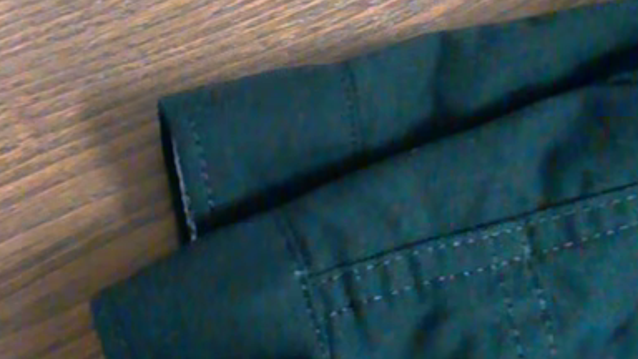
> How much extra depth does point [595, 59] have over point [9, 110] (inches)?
1.5
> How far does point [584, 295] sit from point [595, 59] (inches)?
2.6
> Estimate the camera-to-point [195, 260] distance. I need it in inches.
4.0
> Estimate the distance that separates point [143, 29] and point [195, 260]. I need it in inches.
2.6
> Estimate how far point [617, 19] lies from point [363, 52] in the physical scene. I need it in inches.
2.8
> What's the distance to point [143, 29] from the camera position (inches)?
5.3
